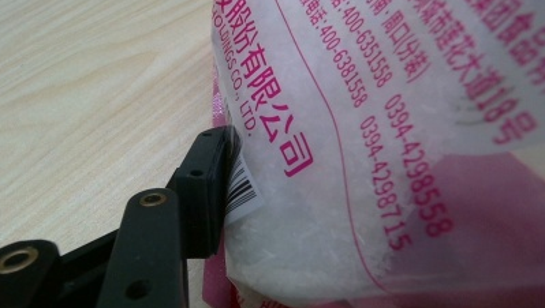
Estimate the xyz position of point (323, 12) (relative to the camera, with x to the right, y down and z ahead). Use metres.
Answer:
(0.011, -0.032, 0.067)

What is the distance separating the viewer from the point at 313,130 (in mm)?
65

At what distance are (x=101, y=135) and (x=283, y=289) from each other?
0.325 feet

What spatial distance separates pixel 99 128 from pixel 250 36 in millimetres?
82

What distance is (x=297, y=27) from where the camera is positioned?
7.1 cm

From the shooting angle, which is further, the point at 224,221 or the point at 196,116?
the point at 196,116

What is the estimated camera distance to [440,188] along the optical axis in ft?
0.157

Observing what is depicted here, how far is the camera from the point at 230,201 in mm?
81

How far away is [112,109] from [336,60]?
0.105m

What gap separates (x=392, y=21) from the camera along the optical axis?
0.056m

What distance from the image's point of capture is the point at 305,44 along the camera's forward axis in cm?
6.9

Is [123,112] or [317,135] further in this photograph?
[123,112]

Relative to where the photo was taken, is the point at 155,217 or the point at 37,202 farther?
the point at 37,202

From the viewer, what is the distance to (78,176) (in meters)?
0.112

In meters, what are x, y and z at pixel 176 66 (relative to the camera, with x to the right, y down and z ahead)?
(-0.046, -0.042, 0.140)

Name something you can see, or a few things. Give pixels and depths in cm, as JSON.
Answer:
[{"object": "barcode", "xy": [242, 190], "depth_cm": 7.8}]

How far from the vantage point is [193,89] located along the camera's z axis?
13.3 cm
